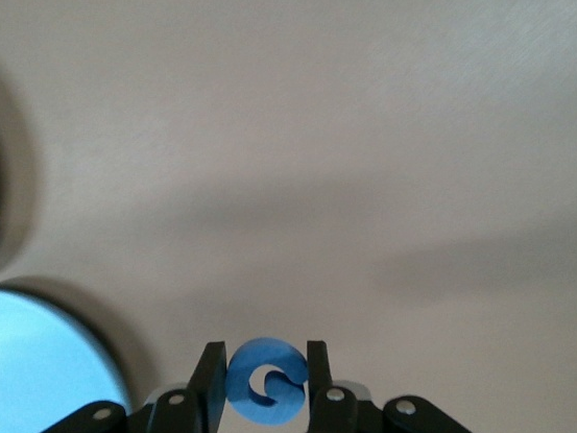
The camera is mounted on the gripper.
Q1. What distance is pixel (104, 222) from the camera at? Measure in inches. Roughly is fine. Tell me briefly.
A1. From the lens, pixel (104, 222) is about 11 inches away.

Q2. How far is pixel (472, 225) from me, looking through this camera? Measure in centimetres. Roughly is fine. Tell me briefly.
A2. From the viewpoint of this photo, pixel (472, 225) is 24 centimetres away.

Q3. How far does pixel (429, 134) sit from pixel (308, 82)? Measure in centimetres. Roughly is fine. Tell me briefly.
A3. A straight line from pixel (308, 82) to pixel (429, 134) would be 8 centimetres long.

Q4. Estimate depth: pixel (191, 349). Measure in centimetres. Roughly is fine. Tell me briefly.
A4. The depth of pixel (191, 349) is 29 centimetres.

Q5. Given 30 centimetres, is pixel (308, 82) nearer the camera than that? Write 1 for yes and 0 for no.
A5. 1

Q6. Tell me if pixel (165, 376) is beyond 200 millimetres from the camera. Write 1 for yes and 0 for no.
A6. 1

